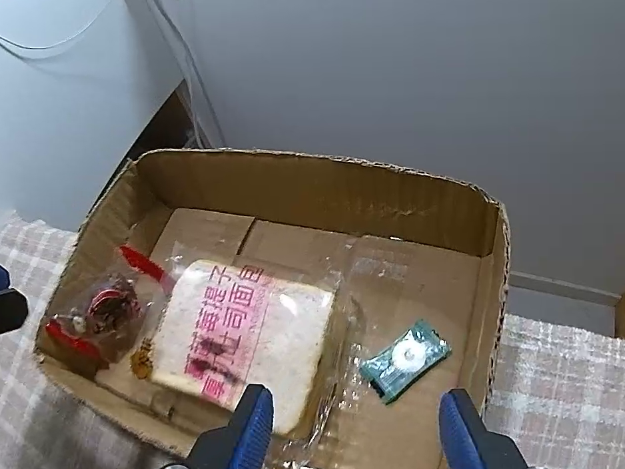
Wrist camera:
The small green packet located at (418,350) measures 0.9 inches across.
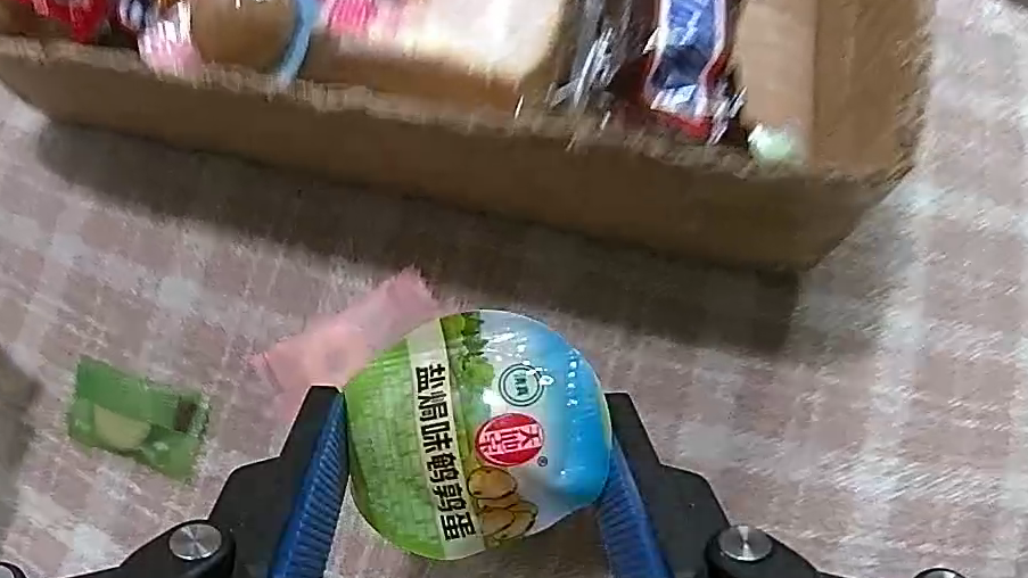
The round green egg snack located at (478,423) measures 1.7 inches across.
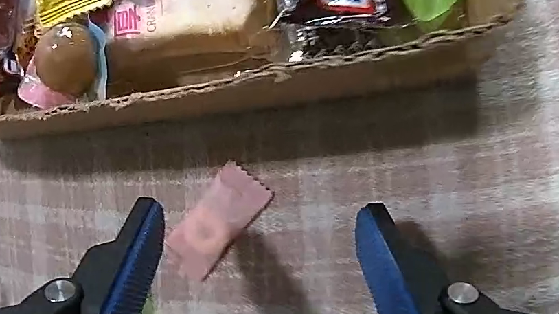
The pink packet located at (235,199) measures 0.8 inches across.
